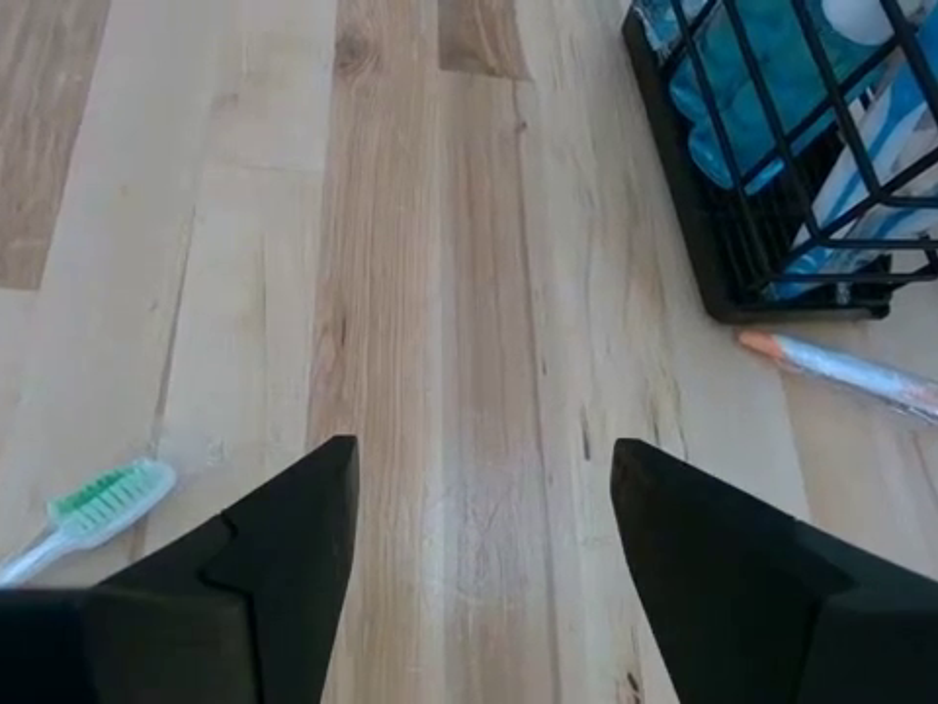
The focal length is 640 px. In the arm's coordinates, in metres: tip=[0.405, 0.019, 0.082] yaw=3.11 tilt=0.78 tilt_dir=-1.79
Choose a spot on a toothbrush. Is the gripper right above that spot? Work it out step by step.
Toothbrush: at (94, 511)
Going straight down, the gripper lands at: (406, 534)
Error right in the image: about -0.087 m
Error up in the image: about 0.002 m
Image right, in the arm's axes = (cos(yaw), sin(yaw)) = (cos(3.11), sin(3.11)) = (-1.000, 0.032)
Image up, in the arm's axes = (-sin(yaw), cos(yaw)) = (-0.032, -1.000)
Move = error right * image right + error up * image up = -0.087 * (-1.000, 0.032) + 0.002 * (-0.032, -1.000) = (0.087, -0.005) m
New position = tip + move = (0.405, 0.019) + (0.087, -0.005) = (0.492, 0.014) m
Distance to move = sqrt(0.087^2 + (-0.005)^2) = 0.087 m
Lined up (within 0.02 m)? 0.087 >= 0.02, so no
